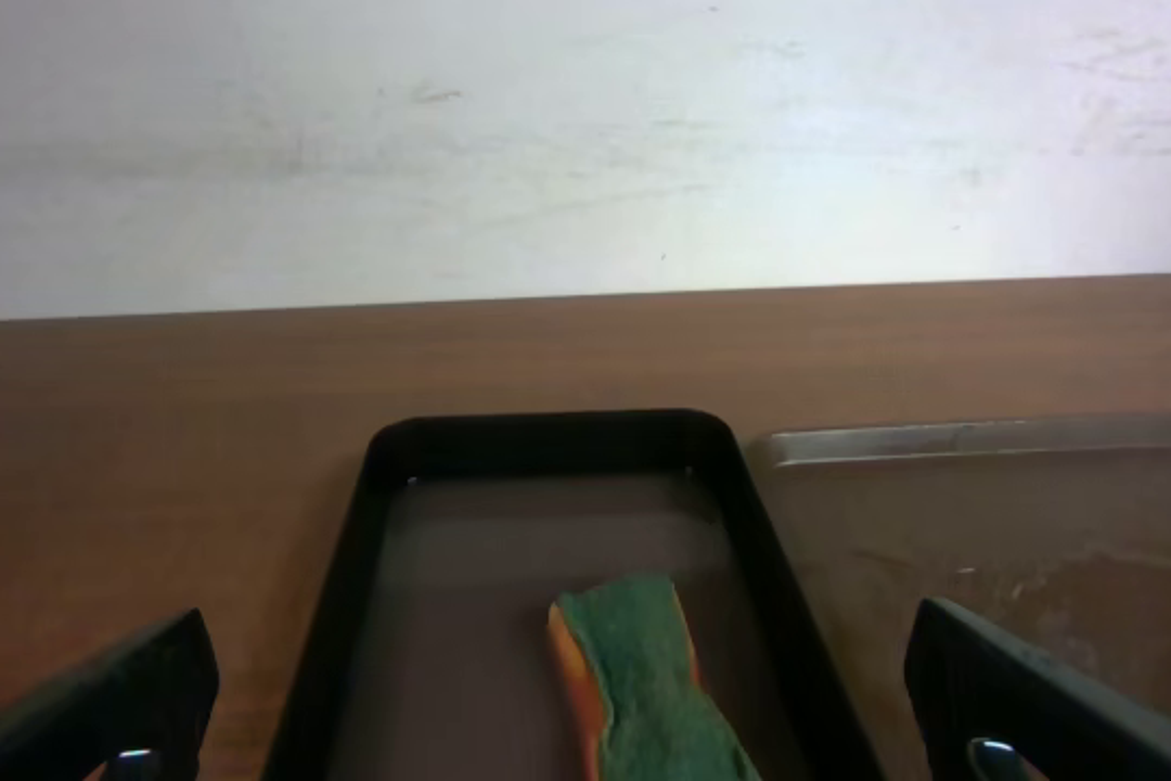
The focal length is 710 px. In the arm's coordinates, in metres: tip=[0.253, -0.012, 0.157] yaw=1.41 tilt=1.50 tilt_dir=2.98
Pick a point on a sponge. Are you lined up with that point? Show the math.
Sponge: pixel (653, 725)
Going straight down, the gripper lands: below the picture
Offset right in the picture ≈ 0.029 m
Offset up in the picture ≈ 0.082 m
Picture right, in the arm's axes = (cos(yaw), sin(yaw)) = (cos(1.41), sin(1.41)) = (0.160, 0.987)
Picture up, in the arm's axes = (-sin(yaw), cos(yaw)) = (-0.987, 0.160)
Move = offset right · picture right + offset up · picture up = 0.029 · (0.160, 0.987) + 0.082 · (-0.987, 0.160) = (-0.076, 0.042) m
New position = tip + move = (0.253, -0.012) + (-0.076, 0.042) = (0.177, 0.030) m
Length of the move = √((-0.076)² + 0.042²) = 0.087 m
Lined up (within 0.02 m)? 0.087 ≥ 0.02, so no
